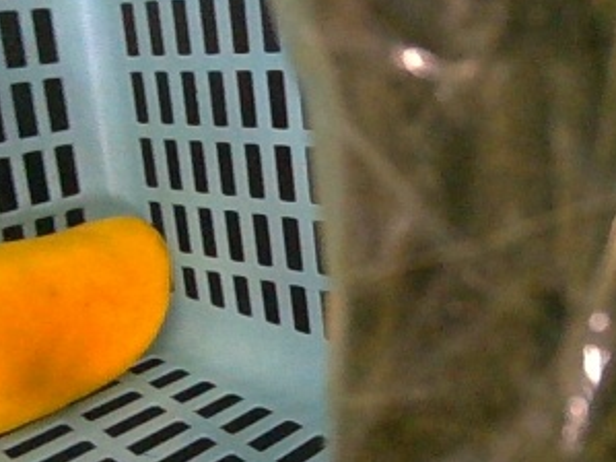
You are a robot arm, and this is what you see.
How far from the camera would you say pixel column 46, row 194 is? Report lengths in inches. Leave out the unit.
13.8
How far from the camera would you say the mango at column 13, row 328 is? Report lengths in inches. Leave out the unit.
11.4
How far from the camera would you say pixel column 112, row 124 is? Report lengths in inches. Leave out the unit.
14.2
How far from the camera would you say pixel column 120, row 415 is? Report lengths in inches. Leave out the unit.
12.6
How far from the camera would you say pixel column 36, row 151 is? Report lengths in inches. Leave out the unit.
13.4
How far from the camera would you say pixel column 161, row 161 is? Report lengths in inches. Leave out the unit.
13.8
